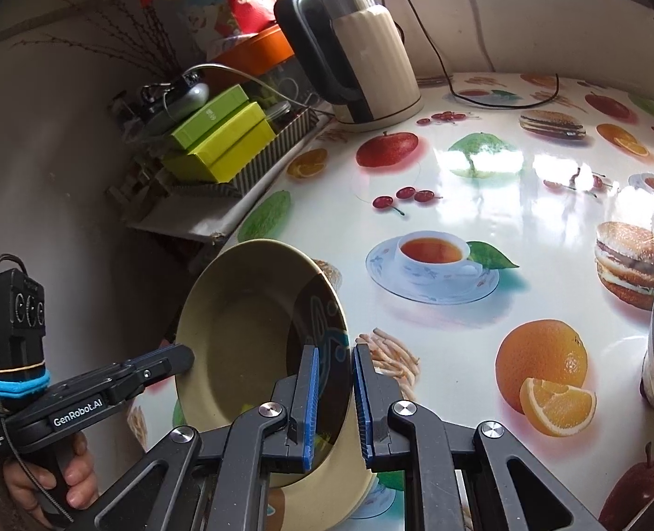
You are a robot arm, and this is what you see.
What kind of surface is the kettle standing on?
A glossy white tabletop with printed food pictures.
Of the spot at pixel x=315, y=157 and the spot at pixel x=97, y=245, which lies nearer to the camera?
the spot at pixel x=315, y=157
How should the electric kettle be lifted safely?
It should be held by its dark handle and kept upright.
What's the depth to the table at x=472, y=186?
roughly 24.0 cm
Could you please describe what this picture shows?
A black hand-held gripper with blue-edged jaws is positioned at a cream-coloured bowl on a glossy surface printed with fruit, burgers and a teacup, with an electric kettle and some green and yellow boxes in the background.
How far back from the lens is the spot at pixel x=474, y=232?
roughly 21.0 cm
